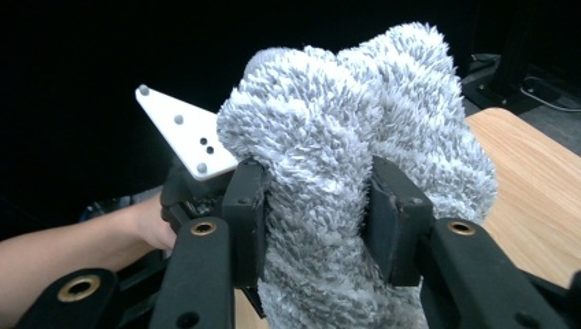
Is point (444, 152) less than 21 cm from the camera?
yep
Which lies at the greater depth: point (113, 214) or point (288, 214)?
point (113, 214)
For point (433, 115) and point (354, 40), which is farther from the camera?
point (354, 40)
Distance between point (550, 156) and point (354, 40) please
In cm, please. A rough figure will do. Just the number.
80
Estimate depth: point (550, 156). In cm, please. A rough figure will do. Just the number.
44
